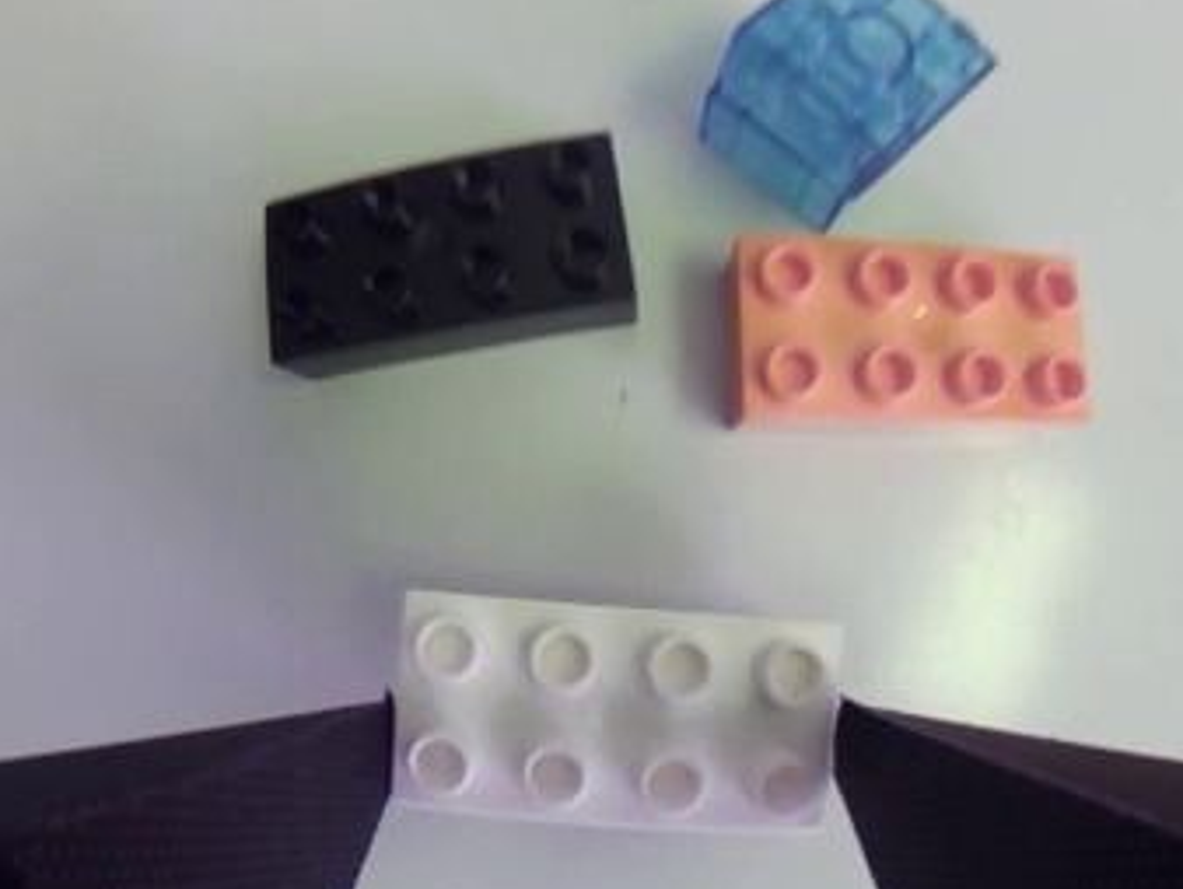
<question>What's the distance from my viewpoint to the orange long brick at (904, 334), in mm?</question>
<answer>approx. 121 mm</answer>
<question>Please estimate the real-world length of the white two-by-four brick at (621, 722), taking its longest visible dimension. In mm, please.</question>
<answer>approx. 63 mm</answer>
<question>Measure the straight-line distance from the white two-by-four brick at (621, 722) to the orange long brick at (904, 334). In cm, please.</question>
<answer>approx. 7.5 cm</answer>
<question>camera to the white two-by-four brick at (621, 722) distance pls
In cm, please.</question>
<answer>approx. 11.0 cm</answer>
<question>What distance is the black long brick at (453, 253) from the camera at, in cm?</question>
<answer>approx. 12.2 cm</answer>
